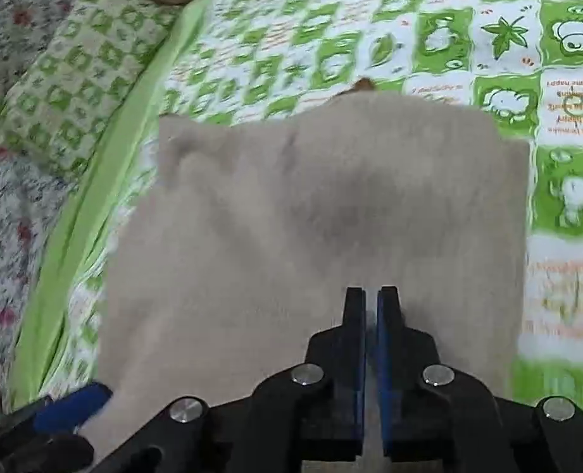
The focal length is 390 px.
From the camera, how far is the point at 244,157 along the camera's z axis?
201 mm

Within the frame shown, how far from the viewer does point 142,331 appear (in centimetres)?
19.2

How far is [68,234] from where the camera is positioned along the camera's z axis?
20.10 inches

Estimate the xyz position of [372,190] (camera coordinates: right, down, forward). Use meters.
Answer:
(0.029, -0.017, 0.140)

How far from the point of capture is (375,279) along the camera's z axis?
0.438ft

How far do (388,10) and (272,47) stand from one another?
0.12m

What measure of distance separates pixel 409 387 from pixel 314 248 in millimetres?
83

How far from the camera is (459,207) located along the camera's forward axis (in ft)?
0.42

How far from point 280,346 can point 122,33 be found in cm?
61.8

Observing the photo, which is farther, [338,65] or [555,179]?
[338,65]

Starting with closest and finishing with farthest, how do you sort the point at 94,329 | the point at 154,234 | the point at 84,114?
the point at 154,234
the point at 94,329
the point at 84,114

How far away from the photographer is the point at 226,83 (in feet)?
1.15

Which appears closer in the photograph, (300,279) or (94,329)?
(300,279)

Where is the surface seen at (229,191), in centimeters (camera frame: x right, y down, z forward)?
(-3.2, -2.2, 19.8)

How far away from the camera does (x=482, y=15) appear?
0.19 meters

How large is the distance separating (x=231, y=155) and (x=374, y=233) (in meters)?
0.10

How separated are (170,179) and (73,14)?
55.0cm

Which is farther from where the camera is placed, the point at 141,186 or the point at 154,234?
the point at 141,186

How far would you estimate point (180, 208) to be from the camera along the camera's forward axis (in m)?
0.22

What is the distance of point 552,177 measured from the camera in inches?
5.71

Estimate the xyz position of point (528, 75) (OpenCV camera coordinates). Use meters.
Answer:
(0.122, -0.085, 0.166)

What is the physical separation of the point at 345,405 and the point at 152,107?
47.4cm

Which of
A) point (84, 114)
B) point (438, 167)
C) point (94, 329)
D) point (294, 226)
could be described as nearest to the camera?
point (438, 167)
